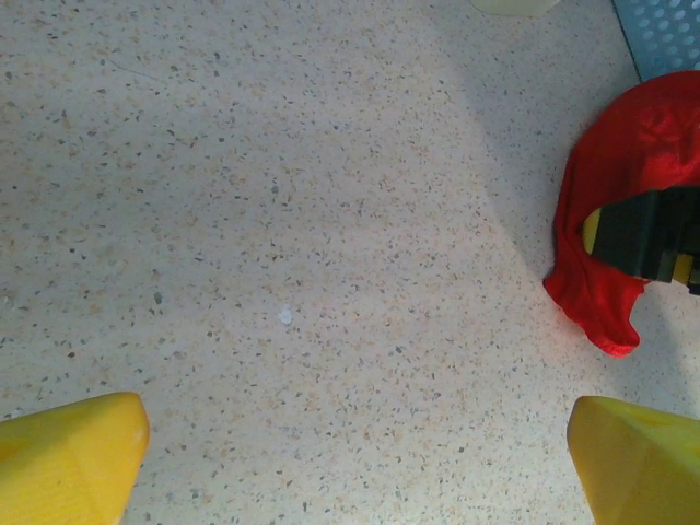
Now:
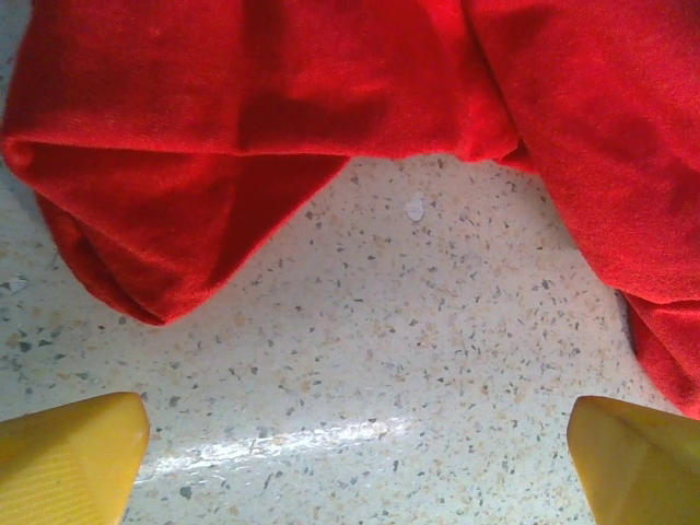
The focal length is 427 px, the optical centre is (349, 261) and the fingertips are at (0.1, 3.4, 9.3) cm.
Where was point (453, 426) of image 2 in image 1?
[346, 468]
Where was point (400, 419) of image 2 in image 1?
[302, 468]
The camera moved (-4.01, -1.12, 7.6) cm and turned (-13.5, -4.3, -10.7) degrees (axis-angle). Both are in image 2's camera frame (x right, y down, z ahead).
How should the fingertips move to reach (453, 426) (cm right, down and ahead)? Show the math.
Match in image 1: (346, 468)
Lens distortion: small
Corrected for the turn = (346, 468) rotated by (13.5, 4.3, 10.7) degrees = (351, 354)
Disparity in x = 351 - 453 = -102 px
Pixels from centre = 351 - 349 = 2 px
Depth = (focal length * move right - pixels from centre * move ahead) / disparity = (427 * (-4.01) - 2 * 7.6) / (-102) = (-1712.27 - 15.2) / (-102) = -1727.47 / (-102) = 16.9 cm
Right of the camera = (x - centre x) * depth / focal length = (453 - 349) * 16.9 / 427 = 4.1 cm
Down from the camera = (y - centre y) * depth / focal length = (426 - 261) * 16.9 / 427 = 6.5 cm
From the fingertips = (right, down, depth) - fingertips = (4.1, 6.5, 16.9) - (0.1, 3.4, 9.3) = (4.0, 3.1, 7.6) cm
Would closing now pinch that exact spot? no
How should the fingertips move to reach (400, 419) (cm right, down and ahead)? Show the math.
Match in image 1: (302, 468)
Lens distortion: small
Corrected for the turn = (302, 468) rotated by (13.5, 4.3, 10.7) degrees = (311, 346)
Disparity in x = 311 - 400 = -89 px
Pixels from centre = 311 - 349 = -38 px
Depth = (focal length * move right - pixels from centre * move ahead) / disparity = (427 * (-4.01) - (-38) * 7.6) / (-89) = (-1712.27 - (-288.8)) / (-89) = -1423.47 / (-89) = 16.0 cm
Right of the camera = (x - centre x) * depth / focal length = (400 - 349) * 16.0 / 427 = 1.9 cm
Down from the camera = (y - centre y) * depth / focal length = (419 - 261) * 16.0 / 427 = 5.9 cm
From the fingertips = (right, down, depth) - fingertips = (1.9, 5.9, 16.0) - (0.1, 3.4, 9.3) = (1.8, 2.5, 6.7) cm
Would closing now pinch that exact spot? no
